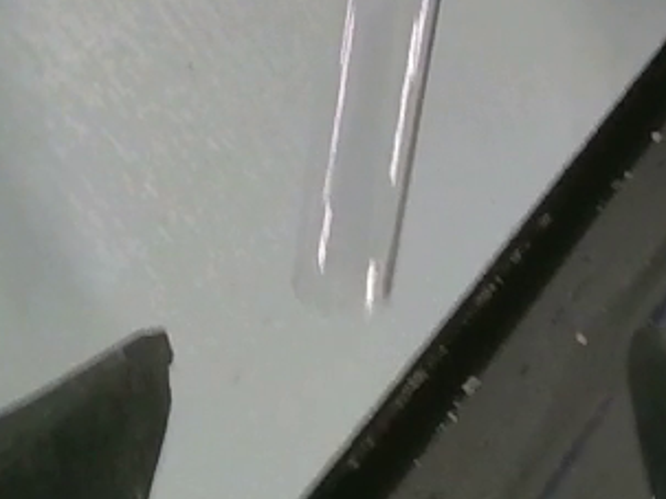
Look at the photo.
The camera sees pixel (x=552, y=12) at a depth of 30.1 cm.
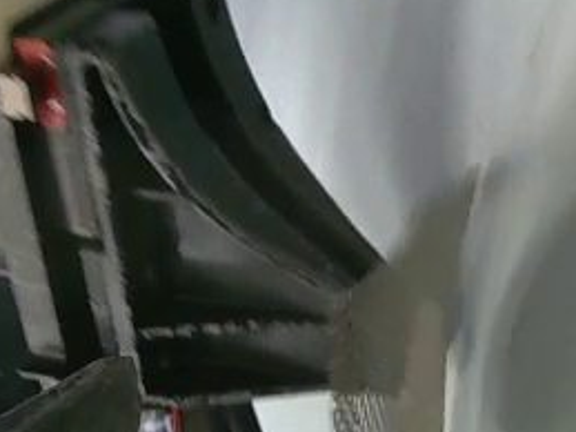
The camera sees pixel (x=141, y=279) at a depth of 21.8 cm.
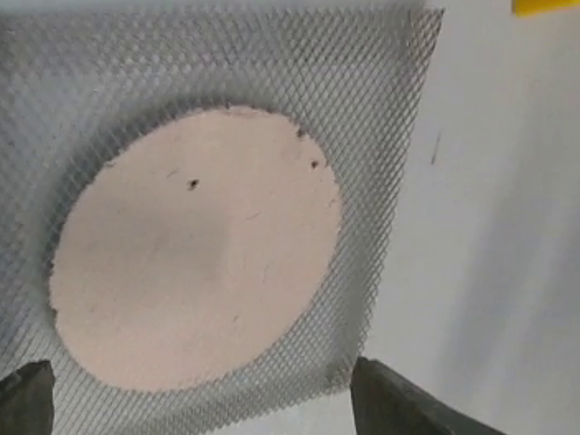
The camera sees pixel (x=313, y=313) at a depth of 20.5 cm.
